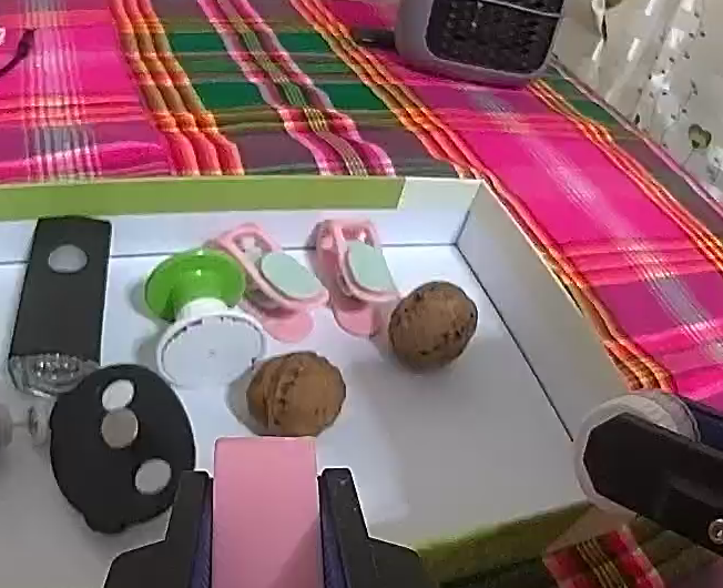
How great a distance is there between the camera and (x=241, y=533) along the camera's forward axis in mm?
101

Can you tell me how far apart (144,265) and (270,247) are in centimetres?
4.7

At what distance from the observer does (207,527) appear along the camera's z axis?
0.328ft

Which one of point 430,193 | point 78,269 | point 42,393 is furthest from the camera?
point 430,193

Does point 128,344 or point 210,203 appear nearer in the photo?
point 128,344

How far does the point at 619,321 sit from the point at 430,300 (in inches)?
4.59

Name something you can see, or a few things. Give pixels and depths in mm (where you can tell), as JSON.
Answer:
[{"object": "green-edged white tray", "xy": [142, 202], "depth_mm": 228}, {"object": "black flat bar", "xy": [64, 296], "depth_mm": 193}, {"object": "pink ring-shaped band", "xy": [266, 568]}]

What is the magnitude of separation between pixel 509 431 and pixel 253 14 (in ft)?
1.201

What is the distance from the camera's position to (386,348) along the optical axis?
24.3 cm

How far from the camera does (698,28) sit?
2.631ft

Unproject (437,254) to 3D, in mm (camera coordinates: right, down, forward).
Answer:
(33, -17, 292)

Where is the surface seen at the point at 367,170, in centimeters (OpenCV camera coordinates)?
(0.4, -6.0, 32.7)

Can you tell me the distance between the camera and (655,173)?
1.428 feet

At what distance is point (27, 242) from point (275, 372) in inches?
4.13

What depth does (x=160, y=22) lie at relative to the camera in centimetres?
42.4

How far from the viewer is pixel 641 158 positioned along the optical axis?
1.459 feet

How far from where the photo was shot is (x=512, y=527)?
0.540 feet

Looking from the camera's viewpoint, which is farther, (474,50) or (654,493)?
(474,50)
